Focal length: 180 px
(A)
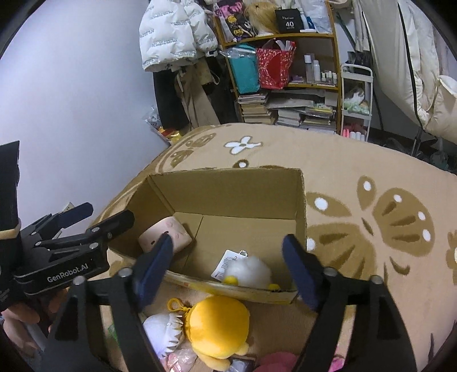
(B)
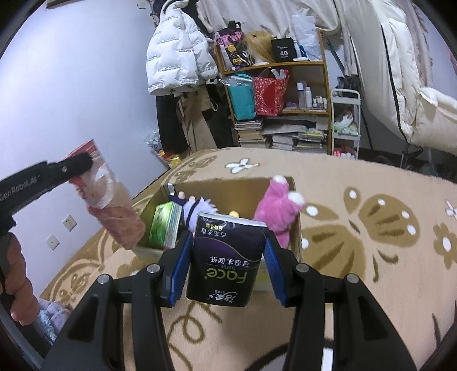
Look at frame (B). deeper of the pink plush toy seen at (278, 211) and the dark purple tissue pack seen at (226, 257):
the pink plush toy
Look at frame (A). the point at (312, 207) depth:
0.288 m
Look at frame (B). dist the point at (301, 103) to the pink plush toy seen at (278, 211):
1.089 m
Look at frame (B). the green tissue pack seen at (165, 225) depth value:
0.263 m
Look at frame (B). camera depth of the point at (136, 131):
1.154 m
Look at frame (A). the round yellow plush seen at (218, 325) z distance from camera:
0.159 m
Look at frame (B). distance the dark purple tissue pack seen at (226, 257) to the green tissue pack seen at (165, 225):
0.189 m
